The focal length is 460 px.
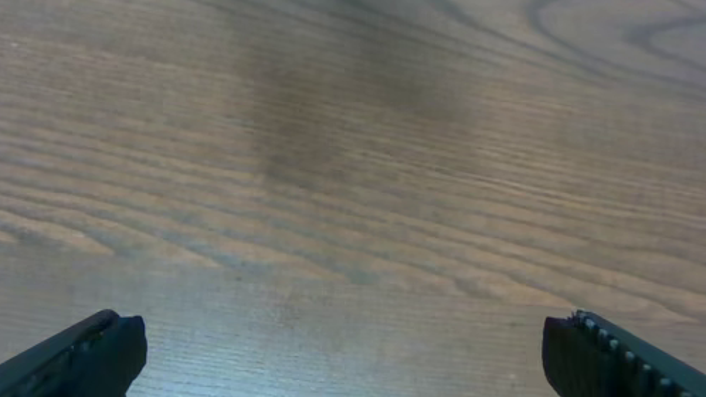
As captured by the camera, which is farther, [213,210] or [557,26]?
[557,26]

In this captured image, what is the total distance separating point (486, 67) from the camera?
0.38 meters

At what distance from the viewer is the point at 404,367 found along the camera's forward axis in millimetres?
331

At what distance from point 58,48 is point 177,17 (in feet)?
0.28

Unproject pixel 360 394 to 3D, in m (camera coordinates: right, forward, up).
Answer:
(0.005, 0.323, -0.135)

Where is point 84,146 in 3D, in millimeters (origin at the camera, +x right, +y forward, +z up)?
(-186, 314, 36)

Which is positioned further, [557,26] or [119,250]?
[557,26]

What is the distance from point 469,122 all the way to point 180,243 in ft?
0.78

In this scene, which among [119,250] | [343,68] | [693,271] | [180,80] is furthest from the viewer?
[693,271]

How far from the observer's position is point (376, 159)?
1.149 feet

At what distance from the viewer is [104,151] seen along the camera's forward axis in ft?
1.04

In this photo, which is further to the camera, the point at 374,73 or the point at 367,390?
the point at 374,73

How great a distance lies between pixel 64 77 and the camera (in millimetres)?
319

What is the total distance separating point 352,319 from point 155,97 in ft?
0.70

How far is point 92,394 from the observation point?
0.09 m

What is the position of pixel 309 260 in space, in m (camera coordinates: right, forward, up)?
(-0.031, 0.330, -0.043)

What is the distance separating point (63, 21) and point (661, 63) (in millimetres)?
499

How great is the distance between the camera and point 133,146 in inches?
12.60

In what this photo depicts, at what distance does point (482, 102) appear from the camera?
37.3cm

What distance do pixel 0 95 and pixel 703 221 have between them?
0.56 meters

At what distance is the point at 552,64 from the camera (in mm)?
391

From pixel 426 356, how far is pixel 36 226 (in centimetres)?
28.1

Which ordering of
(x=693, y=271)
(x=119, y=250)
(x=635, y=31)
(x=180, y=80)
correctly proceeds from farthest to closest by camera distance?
1. (x=635, y=31)
2. (x=693, y=271)
3. (x=180, y=80)
4. (x=119, y=250)
